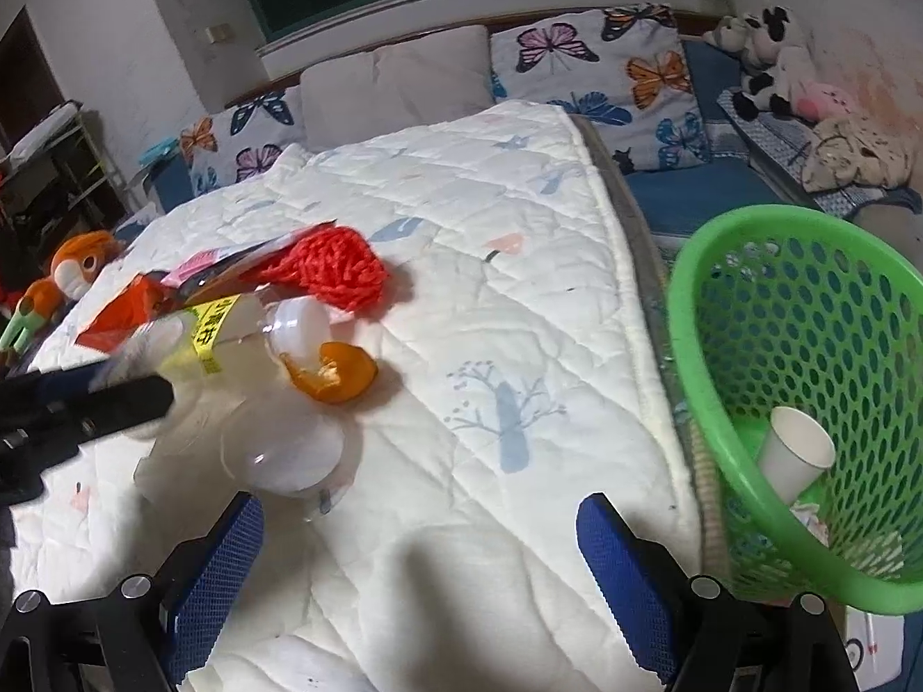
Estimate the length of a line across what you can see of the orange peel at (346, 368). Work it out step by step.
Actual size ≈ 4.1 cm
Endpoints: (293, 383), (376, 361)
Size in the image = sqrt((376 - 293)^2 + (383 - 361)^2) = 86 px
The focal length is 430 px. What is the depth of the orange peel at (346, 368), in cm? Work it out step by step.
Distance from the camera = focal length * actual size / size in the image = 430 * 4.1 / 86 = 20.5 cm
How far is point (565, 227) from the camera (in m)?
0.267
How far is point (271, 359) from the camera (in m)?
0.228
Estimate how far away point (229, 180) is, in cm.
120.7
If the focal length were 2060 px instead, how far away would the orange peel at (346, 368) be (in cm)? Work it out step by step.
Distance from the camera = focal length * actual size / size in the image = 2060 * 4.1 / 86 = 98.2 cm
